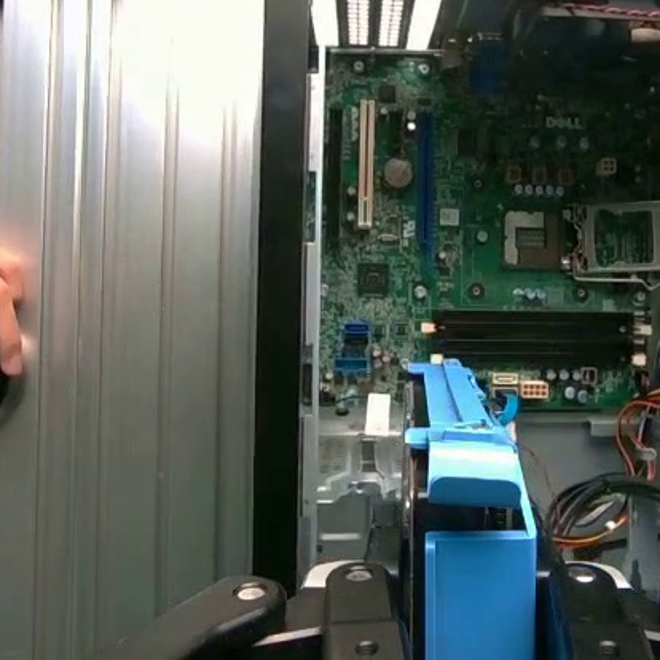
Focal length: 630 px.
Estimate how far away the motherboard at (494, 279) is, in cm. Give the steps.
Real size: about 21.4 cm
Edges: (492, 393), (499, 87)
Size in the image = sqrt((499 - 492)^2 + (393 - 87)^2) = 306 px
Distance from the camera = focal length * real size / size in the image = 630 * 21.4 / 306 = 44.1 cm
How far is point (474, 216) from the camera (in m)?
0.439
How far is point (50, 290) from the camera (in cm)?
42.8
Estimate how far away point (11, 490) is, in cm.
42.1
